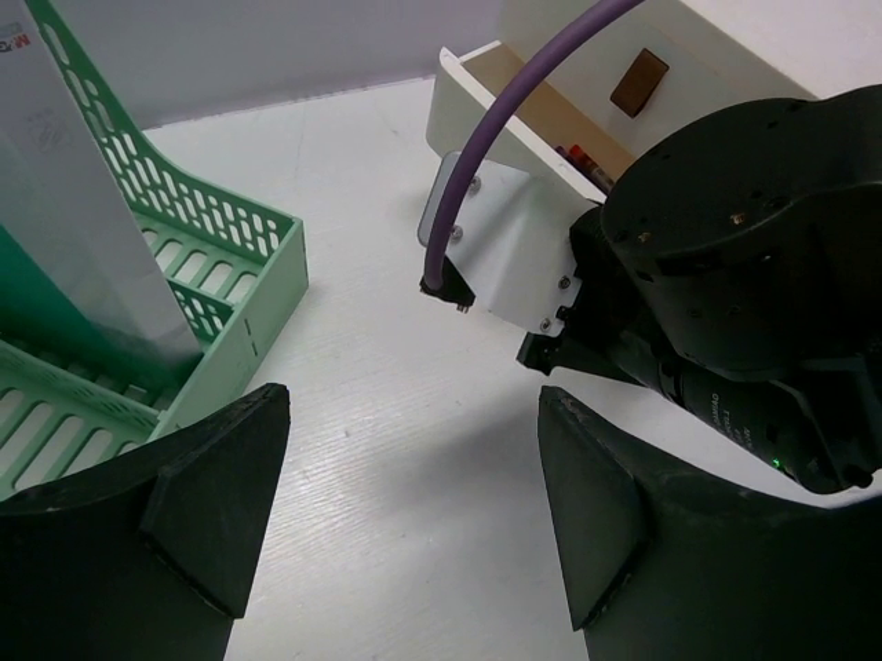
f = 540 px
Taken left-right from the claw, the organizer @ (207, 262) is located 7.2 inches left.
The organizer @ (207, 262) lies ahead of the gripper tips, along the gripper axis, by 9.9 inches.
